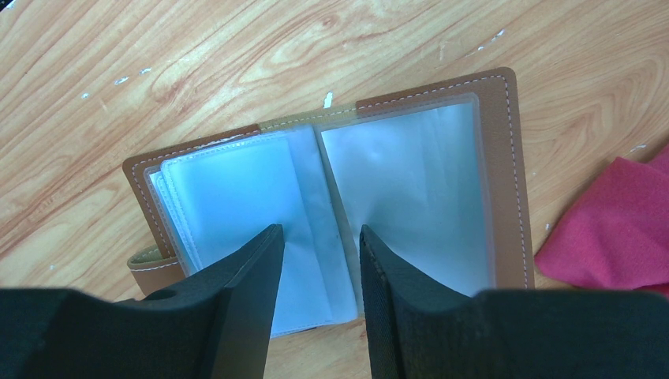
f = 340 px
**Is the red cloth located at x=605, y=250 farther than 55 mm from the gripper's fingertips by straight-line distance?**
Yes.

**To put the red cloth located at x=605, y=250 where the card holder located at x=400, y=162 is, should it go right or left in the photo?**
left

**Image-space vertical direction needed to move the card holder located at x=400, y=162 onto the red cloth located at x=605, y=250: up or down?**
down

